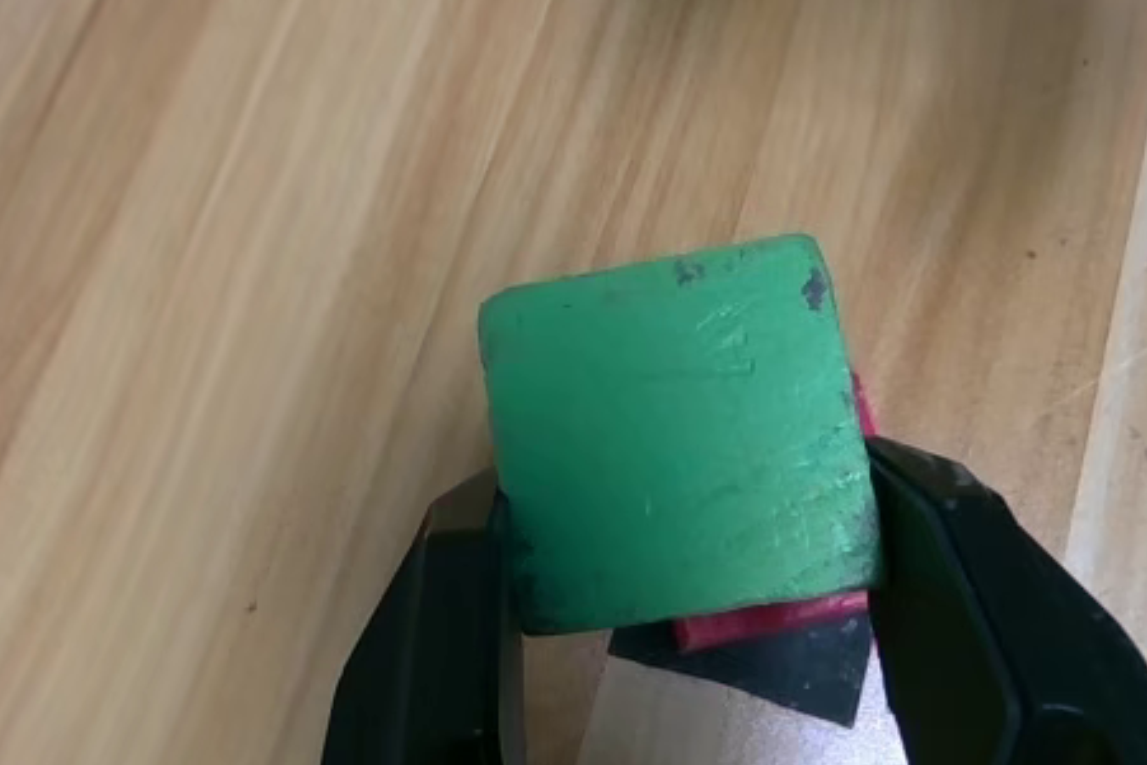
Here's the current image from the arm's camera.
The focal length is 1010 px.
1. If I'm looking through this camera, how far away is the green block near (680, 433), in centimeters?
11.6
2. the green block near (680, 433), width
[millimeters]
42
